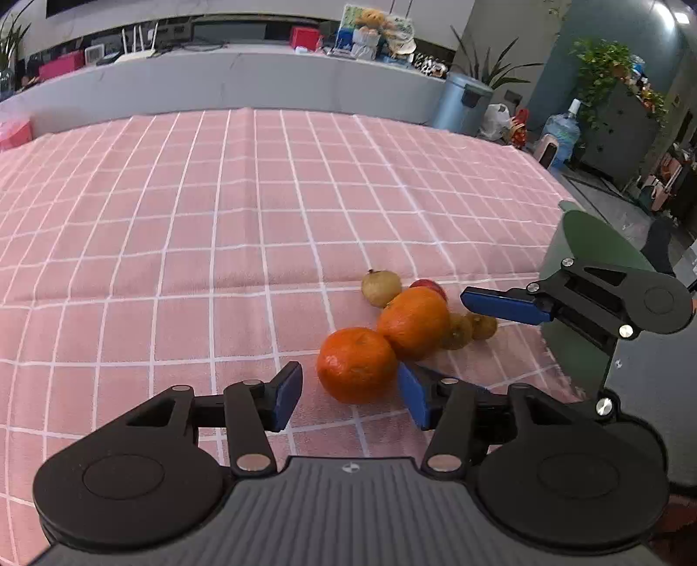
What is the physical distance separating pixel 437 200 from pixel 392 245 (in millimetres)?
116

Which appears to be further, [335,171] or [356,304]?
[335,171]

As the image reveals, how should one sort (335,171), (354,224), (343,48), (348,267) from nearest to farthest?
(348,267)
(354,224)
(335,171)
(343,48)

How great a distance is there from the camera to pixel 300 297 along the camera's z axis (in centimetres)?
22.4

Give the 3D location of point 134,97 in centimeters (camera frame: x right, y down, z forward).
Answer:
(-104.4, -96.2, 112.8)

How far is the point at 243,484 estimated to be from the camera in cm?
5.3

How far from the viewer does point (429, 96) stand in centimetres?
152.9

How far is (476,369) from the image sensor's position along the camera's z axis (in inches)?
8.50

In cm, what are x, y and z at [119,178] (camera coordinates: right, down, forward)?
(-24.3, -12.2, 26.9)

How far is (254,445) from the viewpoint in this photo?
6.8 cm

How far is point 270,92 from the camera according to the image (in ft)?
4.446

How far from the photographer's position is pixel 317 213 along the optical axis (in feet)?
0.938

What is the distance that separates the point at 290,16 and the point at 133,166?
5.399 feet

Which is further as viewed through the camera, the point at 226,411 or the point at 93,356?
the point at 93,356

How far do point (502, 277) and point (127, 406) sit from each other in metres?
0.320

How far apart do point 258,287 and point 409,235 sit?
149mm

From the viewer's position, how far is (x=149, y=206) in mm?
251
